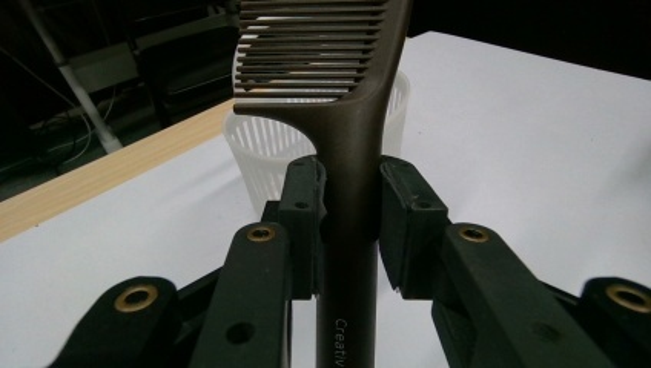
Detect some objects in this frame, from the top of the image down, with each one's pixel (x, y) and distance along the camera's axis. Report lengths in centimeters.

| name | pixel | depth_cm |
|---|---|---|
| black chair | [183, 51] | 116.1 |
| white plastic basket | [263, 149] | 26.3 |

